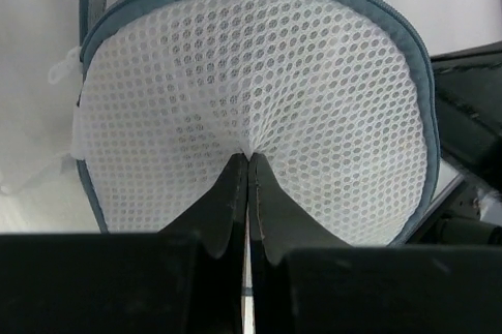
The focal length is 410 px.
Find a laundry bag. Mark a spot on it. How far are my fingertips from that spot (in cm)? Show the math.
Where the fingertips would meet: pixel (248, 164), depth ≈ 14.9 cm
Laundry bag: pixel (253, 41), depth ≈ 13.3 cm
Ahead = object depth − fingertip depth = 13.3 − 14.9 = -1.6 cm
Right of the fingertips ≈ 0.2 cm
Down from the fingertips ≈ -4.2 cm
Distance = √(ahead² + right² + down²) = √((-1.6)² + 0.2² + (-4.2)²) = 4.5 cm
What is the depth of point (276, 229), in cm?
8.0
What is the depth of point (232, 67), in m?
0.135
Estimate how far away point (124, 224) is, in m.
0.160
